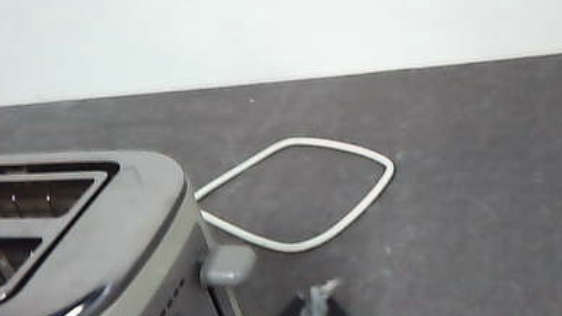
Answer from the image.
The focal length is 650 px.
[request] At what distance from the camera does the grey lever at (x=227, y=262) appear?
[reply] Somewhere near 36.4 cm.
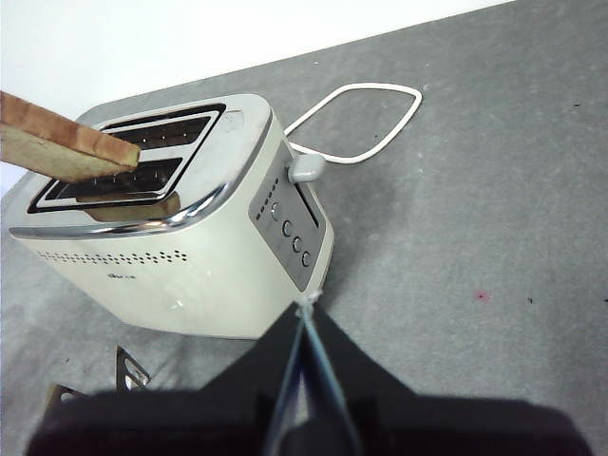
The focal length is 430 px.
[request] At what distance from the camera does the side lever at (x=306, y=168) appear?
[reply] Somewhere near 34.0 cm.
